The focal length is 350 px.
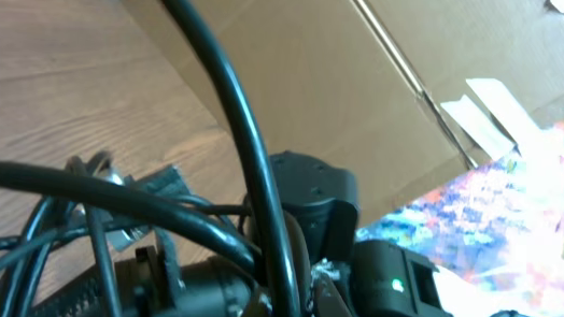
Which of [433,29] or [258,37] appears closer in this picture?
[433,29]

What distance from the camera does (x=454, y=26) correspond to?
68.1cm

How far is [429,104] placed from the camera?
748mm

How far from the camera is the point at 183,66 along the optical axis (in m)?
0.88

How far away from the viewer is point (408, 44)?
0.72 metres

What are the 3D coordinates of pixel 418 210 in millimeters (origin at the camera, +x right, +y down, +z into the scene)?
(339, 128, 849)

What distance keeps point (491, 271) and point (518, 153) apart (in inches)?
12.52

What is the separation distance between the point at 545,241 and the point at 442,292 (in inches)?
28.84

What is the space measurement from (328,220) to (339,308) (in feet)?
0.47

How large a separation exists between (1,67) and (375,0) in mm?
645

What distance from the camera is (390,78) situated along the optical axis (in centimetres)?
75.3

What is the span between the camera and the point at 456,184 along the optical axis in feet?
2.63

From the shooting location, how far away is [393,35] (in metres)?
0.72

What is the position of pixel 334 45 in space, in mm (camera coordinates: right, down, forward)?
(115, -247, 764)

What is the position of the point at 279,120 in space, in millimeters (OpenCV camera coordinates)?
(-6, -92, 862)

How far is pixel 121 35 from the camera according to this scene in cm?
78.1

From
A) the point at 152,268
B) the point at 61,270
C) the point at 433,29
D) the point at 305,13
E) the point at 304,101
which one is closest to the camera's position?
the point at 152,268

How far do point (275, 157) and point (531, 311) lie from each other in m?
0.96

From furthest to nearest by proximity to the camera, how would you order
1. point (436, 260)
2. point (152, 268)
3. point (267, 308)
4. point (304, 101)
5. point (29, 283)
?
1. point (436, 260)
2. point (304, 101)
3. point (152, 268)
4. point (29, 283)
5. point (267, 308)

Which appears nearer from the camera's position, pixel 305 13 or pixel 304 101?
pixel 305 13

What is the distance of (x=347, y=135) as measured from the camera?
824 millimetres

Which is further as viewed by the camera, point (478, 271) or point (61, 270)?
point (478, 271)

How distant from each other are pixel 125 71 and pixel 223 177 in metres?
0.29
